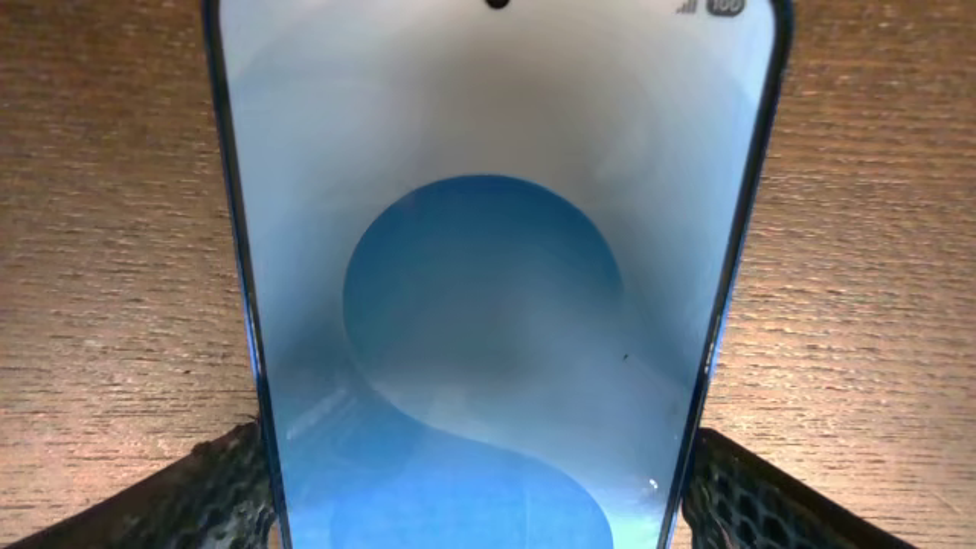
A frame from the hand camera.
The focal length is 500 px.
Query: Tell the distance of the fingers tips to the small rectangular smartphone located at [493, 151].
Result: approx. 57 mm
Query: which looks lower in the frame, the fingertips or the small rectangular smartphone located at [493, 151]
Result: the fingertips
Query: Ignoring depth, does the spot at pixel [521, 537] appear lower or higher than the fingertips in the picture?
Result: lower
